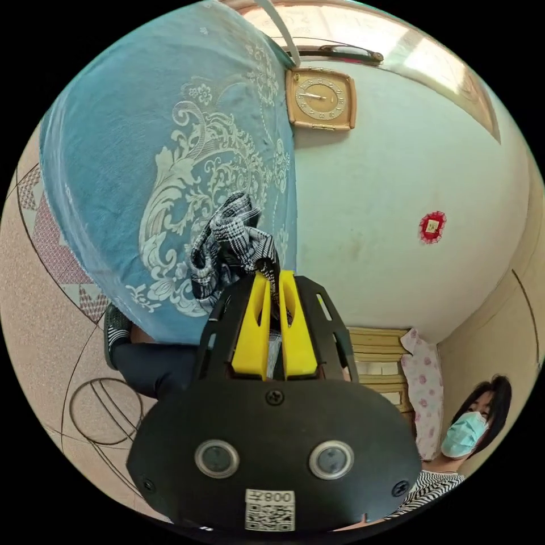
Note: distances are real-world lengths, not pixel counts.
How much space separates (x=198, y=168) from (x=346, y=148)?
53.07 inches

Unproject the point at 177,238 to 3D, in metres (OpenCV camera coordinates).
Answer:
(-0.171, -0.069, 0.247)

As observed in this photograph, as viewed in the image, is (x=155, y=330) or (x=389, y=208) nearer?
(x=155, y=330)

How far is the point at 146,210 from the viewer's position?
0.175m

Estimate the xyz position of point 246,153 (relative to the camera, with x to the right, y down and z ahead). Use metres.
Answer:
(-0.096, -0.413, 0.433)

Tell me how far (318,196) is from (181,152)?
1.390 m

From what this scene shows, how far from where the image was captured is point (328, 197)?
133.8 cm

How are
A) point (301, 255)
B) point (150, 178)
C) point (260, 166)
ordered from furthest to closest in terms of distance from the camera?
point (301, 255), point (260, 166), point (150, 178)

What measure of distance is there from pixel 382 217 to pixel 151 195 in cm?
178.1

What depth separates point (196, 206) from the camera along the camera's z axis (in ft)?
0.920

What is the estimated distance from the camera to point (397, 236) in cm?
140.1

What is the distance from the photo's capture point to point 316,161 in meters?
1.124

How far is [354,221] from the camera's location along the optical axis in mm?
1442

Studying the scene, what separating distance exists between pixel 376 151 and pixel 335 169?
1.373ft

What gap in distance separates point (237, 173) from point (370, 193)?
1.367 m

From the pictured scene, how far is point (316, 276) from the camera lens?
6.806 ft

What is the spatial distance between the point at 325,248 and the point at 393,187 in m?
0.987

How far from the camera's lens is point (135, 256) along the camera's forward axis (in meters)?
0.183

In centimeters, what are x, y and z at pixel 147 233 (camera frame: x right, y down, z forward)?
(-19.0, -6.6, 18.8)

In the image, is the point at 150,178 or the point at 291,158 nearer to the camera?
the point at 150,178

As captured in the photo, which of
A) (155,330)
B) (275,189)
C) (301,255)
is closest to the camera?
(155,330)

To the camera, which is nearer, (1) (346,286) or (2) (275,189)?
(2) (275,189)

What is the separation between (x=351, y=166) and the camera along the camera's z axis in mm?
1084
